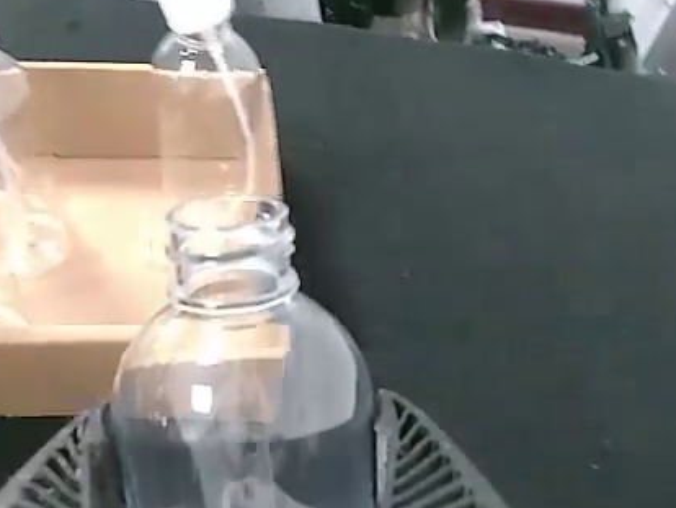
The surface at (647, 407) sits 11 inches from the camera.
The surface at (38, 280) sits 12 inches from the camera.
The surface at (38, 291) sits 12 inches from the camera.
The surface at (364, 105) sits 15 inches from the camera.
